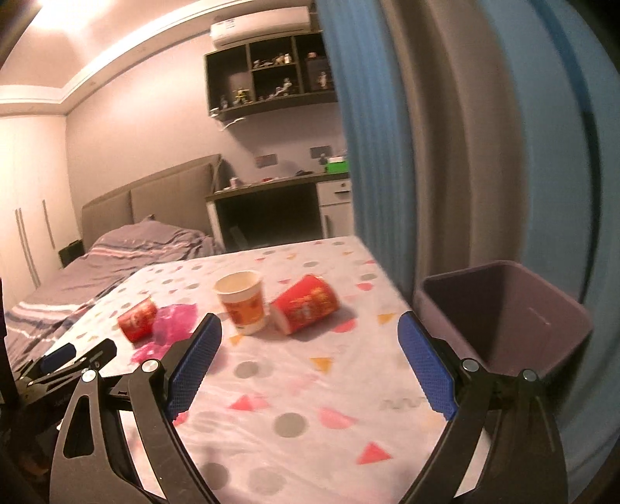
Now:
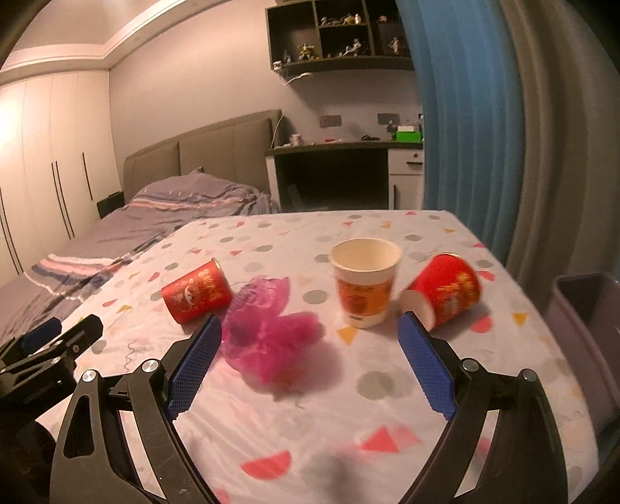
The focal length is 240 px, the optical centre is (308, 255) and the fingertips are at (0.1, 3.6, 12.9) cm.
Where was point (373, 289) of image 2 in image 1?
[241, 305]
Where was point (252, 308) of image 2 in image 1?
[163, 320]
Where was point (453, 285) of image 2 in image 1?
[305, 297]
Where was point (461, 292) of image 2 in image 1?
[313, 302]
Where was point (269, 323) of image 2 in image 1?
[174, 330]
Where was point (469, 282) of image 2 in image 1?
[323, 294]
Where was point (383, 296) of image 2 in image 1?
[251, 309]
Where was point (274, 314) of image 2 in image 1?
[178, 325]
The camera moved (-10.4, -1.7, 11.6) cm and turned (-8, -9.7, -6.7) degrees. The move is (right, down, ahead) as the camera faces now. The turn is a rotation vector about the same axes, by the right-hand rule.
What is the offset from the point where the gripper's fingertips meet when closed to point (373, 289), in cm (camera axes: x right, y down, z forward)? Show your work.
Same point in image 1: (241, 305)
Lens distortion: too large to triangulate
Depth by eye ≈ 21.9 cm
Right of the camera ≈ 6.1 cm
Down from the camera ≈ 3.2 cm
Offset = (right, down, depth) - fingertips = (6.1, 3.2, 21.9) - (0.1, 3.6, 12.9) = (6.0, -0.4, 9.0) cm
Is that point where the fingertips would close? no
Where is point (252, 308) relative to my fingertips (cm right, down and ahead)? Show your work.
Same point in image 1: (163, 320)
Lens distortion: too large to triangulate
Depth by eye ≈ 18.0 cm
Right of the camera ≈ -4.4 cm
Down from the camera ≈ 4.2 cm
Offset = (right, down, depth) - fingertips = (-4.4, 4.2, 18.0) - (0.1, 3.6, 12.9) = (-4.5, 0.6, 5.1) cm
Is that point where the fingertips would close? no
